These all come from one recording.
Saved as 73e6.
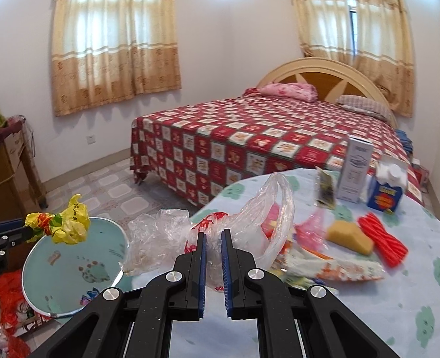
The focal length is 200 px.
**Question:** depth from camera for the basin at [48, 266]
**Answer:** 0.27 metres

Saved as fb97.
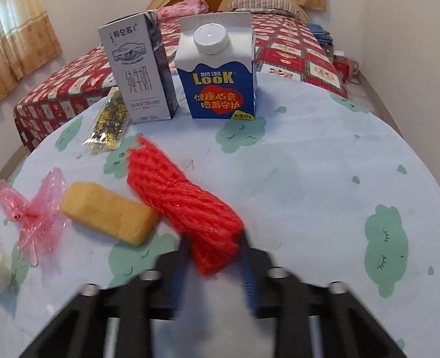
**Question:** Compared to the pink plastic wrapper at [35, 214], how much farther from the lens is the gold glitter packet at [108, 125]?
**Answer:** 0.09 metres

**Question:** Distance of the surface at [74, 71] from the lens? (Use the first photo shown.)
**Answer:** 1.36 metres

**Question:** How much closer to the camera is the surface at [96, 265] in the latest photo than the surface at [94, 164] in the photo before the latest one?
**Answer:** 1.79 metres

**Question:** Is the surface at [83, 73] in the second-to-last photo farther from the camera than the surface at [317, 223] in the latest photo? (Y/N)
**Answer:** Y

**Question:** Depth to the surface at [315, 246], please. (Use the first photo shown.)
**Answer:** 0.24 metres

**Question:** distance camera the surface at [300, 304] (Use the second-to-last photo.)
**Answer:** 0.06 metres

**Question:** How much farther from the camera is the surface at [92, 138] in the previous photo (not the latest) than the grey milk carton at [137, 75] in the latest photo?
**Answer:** 1.63 metres

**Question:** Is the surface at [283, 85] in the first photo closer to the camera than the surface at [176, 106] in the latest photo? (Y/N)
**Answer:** N

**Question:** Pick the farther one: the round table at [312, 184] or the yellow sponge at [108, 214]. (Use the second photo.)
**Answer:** the round table

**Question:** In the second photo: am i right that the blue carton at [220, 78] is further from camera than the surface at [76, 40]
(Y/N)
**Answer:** N

